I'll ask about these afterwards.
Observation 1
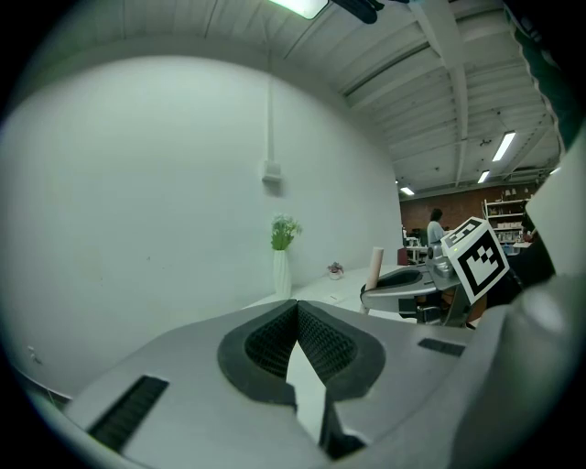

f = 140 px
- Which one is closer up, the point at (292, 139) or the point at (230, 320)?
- Between the point at (292, 139) and the point at (230, 320), the one that comes first in depth is the point at (230, 320).
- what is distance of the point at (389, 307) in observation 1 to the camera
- Seen from the camera, the point at (389, 307) in observation 1 lies at a depth of 151 millimeters.
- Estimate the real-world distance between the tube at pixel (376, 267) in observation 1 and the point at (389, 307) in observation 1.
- The real-world distance between the tube at pixel (376, 267) in observation 1 and the point at (389, 307) in observation 1 is approximately 58 millimeters.
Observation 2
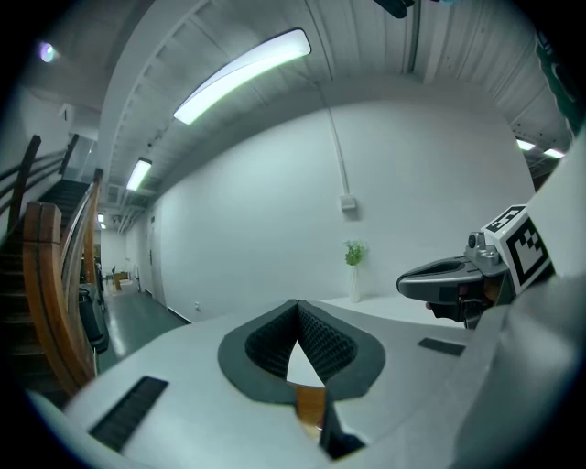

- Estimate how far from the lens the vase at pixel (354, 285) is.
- The vase at pixel (354, 285) lies at roughly 681 millimeters from the camera.
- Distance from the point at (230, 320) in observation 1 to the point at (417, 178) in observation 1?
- The point at (417, 178) in observation 1 and the point at (230, 320) in observation 1 sit about 5303 millimeters from each other.
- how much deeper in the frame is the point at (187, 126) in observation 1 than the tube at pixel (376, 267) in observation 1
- The depth of the point at (187, 126) in observation 1 minus the depth of the tube at pixel (376, 267) in observation 1 comes out to 249 millimeters.
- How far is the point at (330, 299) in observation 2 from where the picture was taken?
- The distance between the lens and the point at (330, 299) in observation 2 is 801 millimeters.
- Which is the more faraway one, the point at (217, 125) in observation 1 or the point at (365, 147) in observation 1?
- Of the point at (217, 125) in observation 1 and the point at (365, 147) in observation 1, the more remote from the camera is the point at (365, 147) in observation 1.
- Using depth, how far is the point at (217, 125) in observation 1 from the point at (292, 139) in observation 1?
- From the point at (217, 125) in observation 1 to the point at (292, 139) in observation 1 it is 418 millimeters.
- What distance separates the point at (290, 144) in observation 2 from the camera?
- The point at (290, 144) in observation 2 lies at roughly 1010 millimeters from the camera.
